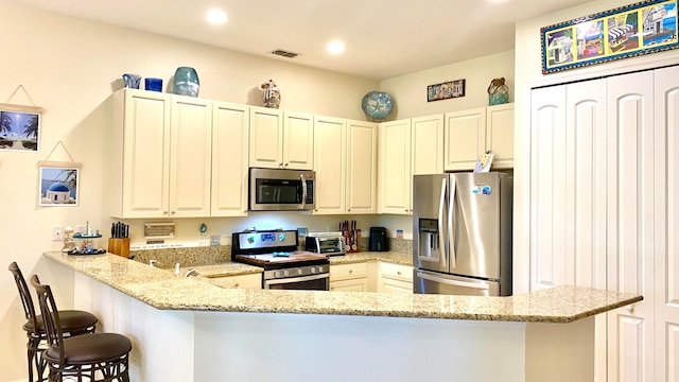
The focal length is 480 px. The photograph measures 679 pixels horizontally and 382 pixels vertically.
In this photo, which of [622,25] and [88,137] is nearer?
[622,25]

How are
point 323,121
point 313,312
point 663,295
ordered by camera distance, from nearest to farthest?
point 313,312
point 663,295
point 323,121

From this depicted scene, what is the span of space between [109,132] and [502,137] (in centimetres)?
326

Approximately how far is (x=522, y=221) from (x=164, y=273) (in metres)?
2.51

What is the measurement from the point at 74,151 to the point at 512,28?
3579 mm

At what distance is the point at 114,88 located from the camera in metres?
3.86

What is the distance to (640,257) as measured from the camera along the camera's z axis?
2.91m

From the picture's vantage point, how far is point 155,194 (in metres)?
3.77

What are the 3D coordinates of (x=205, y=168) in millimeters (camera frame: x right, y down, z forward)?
(-1139, -194, 4035)

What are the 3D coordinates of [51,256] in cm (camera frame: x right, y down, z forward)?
(-206, 47, 340)

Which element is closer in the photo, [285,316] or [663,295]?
[285,316]

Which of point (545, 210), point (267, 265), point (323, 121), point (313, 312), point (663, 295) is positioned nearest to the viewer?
point (313, 312)

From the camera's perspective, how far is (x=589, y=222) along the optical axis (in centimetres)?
315

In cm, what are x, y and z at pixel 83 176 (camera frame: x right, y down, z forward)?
(-202, -11, 375)

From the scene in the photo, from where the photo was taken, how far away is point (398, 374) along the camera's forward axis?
1.96 metres

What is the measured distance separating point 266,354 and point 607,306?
4.70ft

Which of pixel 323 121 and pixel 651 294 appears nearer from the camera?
pixel 651 294

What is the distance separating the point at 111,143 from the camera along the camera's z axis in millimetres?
3844

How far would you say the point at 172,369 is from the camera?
2.20 m

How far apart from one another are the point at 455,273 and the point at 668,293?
4.78 ft

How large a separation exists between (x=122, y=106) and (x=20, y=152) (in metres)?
0.78

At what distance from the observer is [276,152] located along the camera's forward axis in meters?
4.47

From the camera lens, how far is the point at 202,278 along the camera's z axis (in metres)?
3.39
